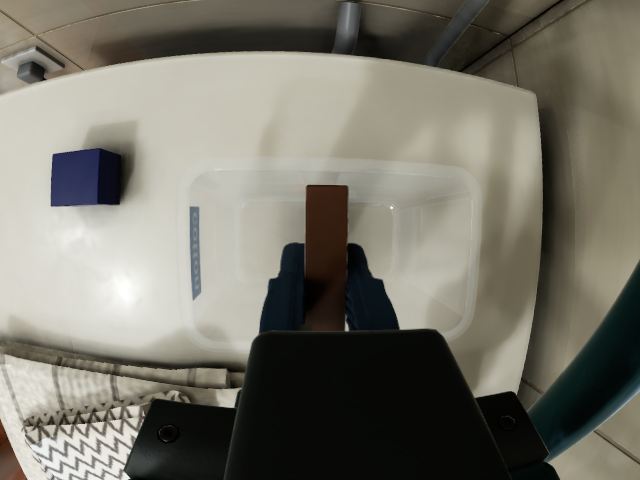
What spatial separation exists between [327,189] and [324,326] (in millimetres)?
57

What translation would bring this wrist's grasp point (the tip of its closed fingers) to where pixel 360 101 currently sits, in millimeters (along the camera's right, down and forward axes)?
(32, -122, 80)

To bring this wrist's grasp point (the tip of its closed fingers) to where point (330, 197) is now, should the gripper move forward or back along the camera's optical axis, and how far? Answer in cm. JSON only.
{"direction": "back", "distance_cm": 3.8}

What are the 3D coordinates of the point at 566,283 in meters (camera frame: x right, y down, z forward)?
(0.260, 0.046, 0.272)

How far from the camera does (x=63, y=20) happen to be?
0.816 feet

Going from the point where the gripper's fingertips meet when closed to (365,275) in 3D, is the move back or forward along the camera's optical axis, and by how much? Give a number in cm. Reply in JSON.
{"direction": "back", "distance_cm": 3.6}

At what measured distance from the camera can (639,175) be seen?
0.579ft

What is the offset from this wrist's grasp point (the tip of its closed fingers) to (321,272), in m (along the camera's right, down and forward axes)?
(-0.001, 0.004, -0.036)

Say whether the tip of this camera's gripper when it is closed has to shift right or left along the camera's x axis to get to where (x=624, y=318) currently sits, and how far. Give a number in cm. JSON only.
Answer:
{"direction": "right", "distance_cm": 7.6}

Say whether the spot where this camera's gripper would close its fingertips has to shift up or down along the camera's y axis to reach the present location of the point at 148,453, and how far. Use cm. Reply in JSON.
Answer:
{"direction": "down", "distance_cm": 3.0}

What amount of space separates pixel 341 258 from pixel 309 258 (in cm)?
1.3

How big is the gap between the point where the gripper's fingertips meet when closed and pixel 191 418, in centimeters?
12.0

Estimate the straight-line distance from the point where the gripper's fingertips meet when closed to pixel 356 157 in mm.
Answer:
115

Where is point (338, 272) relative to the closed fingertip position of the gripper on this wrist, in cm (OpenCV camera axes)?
(0.6, 0.4, -3.6)

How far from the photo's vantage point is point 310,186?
12.9cm

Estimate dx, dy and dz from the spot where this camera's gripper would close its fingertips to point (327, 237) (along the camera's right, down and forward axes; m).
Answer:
(0.002, -0.010, -0.037)

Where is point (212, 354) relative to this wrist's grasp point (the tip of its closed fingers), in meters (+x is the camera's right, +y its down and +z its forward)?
(-0.092, 0.087, 0.084)

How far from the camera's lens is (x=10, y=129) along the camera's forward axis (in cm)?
21.0

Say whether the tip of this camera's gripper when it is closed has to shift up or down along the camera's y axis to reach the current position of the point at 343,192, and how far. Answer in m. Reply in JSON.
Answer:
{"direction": "up", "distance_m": 0.028}
